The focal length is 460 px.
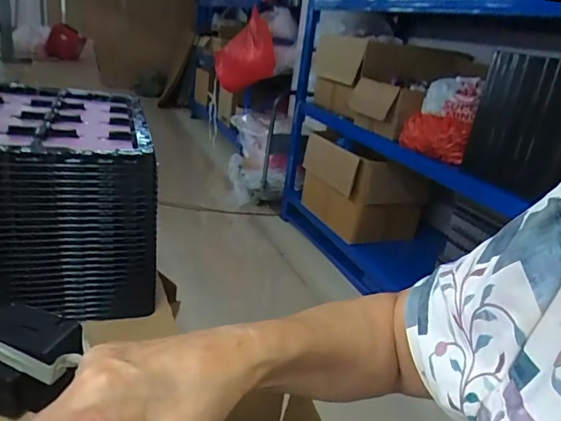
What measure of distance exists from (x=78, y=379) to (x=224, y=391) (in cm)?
7.6

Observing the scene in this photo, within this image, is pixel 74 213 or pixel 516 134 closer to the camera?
pixel 74 213

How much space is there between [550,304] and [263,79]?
261.1 centimetres

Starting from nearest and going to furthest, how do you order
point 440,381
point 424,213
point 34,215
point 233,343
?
point 233,343 → point 440,381 → point 34,215 → point 424,213

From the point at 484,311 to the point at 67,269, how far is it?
408 millimetres

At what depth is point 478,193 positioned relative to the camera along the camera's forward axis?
4.889 ft

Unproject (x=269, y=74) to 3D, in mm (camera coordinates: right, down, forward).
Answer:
(-61, -791, 2711)

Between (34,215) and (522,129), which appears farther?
(522,129)

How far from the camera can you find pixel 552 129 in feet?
3.839

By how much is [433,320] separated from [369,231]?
1.576 m

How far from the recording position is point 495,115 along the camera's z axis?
1.310 metres

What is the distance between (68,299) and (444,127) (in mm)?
1255

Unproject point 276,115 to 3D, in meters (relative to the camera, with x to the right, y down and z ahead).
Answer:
(-0.022, -0.496, 2.415)

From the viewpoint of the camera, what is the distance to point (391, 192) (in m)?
1.842

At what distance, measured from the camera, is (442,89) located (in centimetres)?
146.1

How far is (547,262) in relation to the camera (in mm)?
240

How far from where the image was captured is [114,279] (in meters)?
0.517

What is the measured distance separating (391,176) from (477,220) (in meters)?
0.356

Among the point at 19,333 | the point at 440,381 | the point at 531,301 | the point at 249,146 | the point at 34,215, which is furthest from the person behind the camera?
the point at 249,146

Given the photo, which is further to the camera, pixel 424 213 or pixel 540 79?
pixel 424 213

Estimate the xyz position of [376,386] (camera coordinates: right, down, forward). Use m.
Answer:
(0.081, 0.149, 0.392)

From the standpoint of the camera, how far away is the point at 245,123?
272.3 cm

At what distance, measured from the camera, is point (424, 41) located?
6.366 feet
